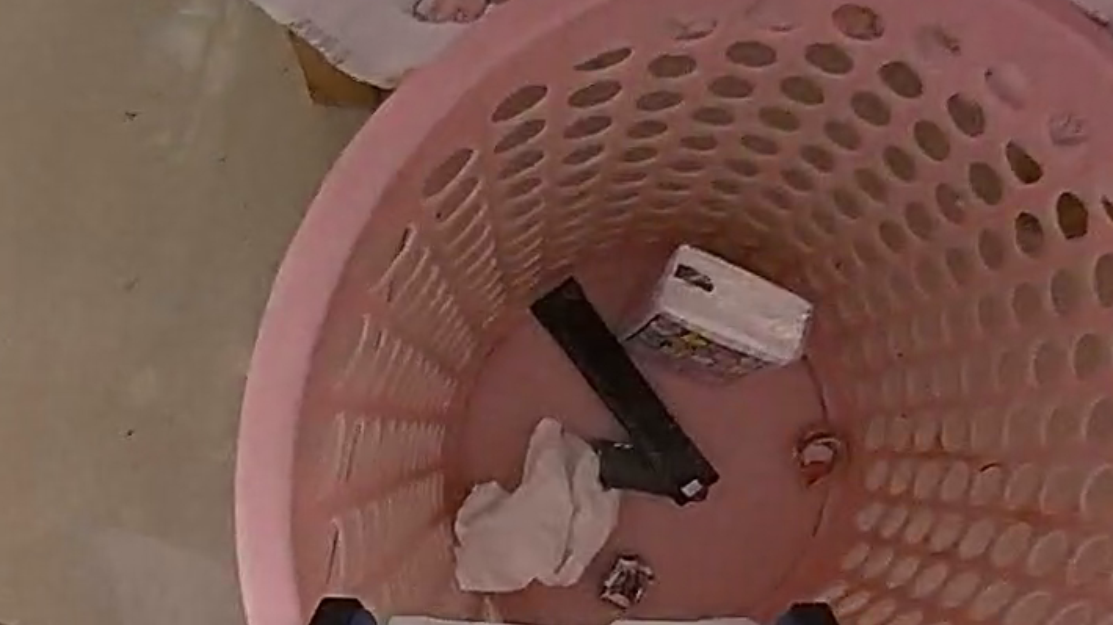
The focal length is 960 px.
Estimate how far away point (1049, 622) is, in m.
0.255
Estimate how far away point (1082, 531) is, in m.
0.255
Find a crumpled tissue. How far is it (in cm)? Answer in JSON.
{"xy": [536, 519], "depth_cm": 36.4}
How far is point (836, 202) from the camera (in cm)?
30.2
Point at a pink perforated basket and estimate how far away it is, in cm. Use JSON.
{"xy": [1043, 335], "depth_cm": 26.5}
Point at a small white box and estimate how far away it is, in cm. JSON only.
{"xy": [720, 306], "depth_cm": 32.1}
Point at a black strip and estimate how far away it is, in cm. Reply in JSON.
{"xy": [616, 387], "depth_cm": 36.9}
